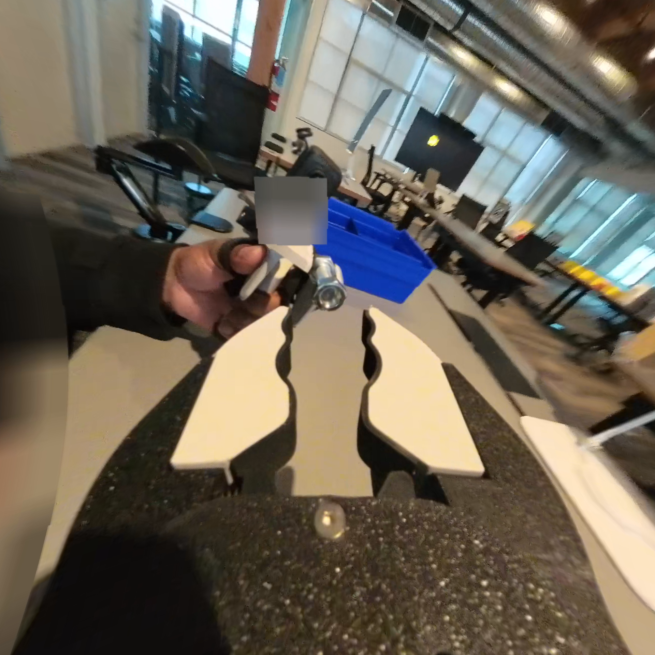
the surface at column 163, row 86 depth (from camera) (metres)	1.37
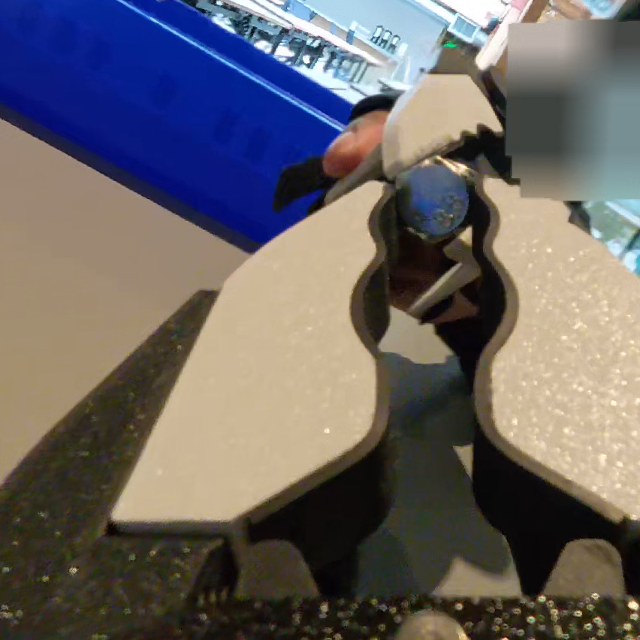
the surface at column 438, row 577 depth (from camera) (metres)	0.24
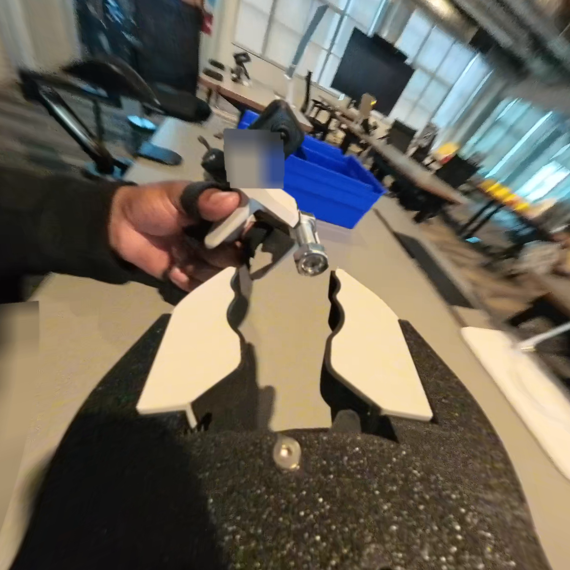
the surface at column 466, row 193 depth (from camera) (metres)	4.33
